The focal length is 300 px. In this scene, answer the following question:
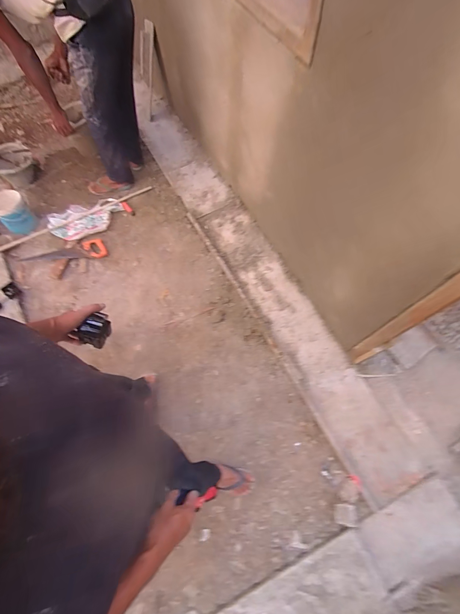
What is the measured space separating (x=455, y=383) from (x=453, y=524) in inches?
25.21

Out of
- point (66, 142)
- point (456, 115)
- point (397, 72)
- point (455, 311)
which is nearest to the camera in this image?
point (456, 115)

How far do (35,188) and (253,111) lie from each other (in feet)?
4.760

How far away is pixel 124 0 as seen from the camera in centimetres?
113.0

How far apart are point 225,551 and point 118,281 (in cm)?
134.6

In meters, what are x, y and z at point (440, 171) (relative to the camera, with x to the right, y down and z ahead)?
(0.508, -0.328, 0.729)

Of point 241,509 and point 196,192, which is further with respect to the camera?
point 196,192

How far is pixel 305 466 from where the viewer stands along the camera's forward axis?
1.343m

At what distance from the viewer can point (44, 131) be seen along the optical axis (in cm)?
216.6

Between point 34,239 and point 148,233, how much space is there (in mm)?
639

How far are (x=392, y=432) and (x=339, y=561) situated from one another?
0.563m

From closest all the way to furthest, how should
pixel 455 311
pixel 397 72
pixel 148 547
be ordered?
pixel 148 547
pixel 397 72
pixel 455 311

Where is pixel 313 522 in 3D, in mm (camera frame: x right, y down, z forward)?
(349, 898, 1256)

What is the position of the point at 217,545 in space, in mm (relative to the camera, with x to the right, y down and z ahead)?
(-51, 963, 1217)

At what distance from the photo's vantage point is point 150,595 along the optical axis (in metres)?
1.131

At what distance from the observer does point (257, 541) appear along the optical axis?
1.225 meters

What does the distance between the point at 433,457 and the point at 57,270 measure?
206.3 centimetres

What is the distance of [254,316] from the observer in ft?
5.082

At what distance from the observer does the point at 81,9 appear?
111.3 centimetres

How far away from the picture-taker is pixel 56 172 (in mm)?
1977

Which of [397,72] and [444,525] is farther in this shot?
[444,525]

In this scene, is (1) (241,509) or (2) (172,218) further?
(2) (172,218)

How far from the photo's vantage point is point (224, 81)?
4.946ft
